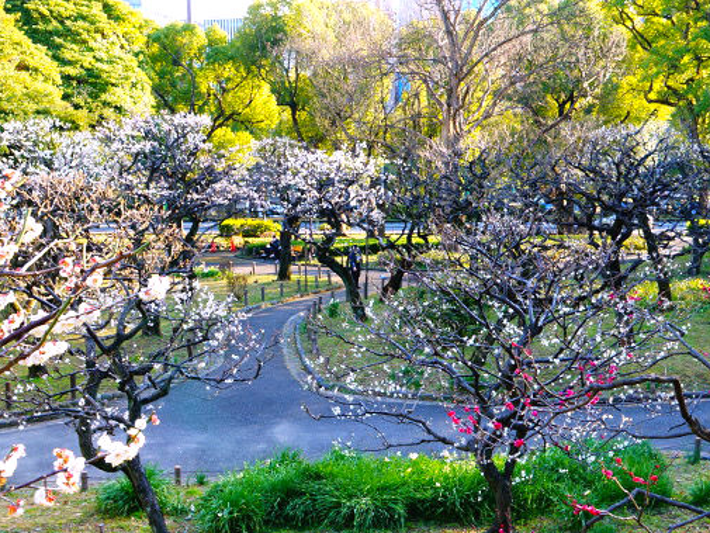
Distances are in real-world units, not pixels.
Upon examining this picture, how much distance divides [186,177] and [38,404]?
14103mm

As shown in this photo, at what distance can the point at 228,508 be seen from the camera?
8.35 meters

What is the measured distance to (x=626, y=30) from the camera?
2568 cm

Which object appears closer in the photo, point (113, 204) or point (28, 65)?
point (113, 204)

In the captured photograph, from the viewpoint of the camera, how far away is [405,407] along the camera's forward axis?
12606 mm

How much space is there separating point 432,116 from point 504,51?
5.05 metres

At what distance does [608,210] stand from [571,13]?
43.2 ft

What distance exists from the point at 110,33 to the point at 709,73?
22766 millimetres

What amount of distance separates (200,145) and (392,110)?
1046 centimetres

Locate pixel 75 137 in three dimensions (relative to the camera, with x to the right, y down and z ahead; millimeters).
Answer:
(-8295, -3855, 22383)

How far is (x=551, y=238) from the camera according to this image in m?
15.9

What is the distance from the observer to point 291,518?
850cm

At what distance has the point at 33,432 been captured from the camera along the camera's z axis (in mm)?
12573

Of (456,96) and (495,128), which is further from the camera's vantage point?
(495,128)

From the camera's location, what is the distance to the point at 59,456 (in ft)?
10.8

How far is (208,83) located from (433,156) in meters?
17.2

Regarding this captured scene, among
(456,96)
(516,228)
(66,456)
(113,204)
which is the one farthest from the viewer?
(456,96)

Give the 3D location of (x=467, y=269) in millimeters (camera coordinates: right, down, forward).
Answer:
(1599, 39, 10337)

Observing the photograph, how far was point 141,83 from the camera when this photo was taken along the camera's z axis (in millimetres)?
30906

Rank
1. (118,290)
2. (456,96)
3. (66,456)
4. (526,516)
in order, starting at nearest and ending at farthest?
(66,456) < (526,516) < (118,290) < (456,96)

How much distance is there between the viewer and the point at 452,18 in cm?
2592

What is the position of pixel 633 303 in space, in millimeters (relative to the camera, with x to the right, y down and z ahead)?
(4091, 537, 10573)

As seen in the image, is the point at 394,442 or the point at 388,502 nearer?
the point at 388,502
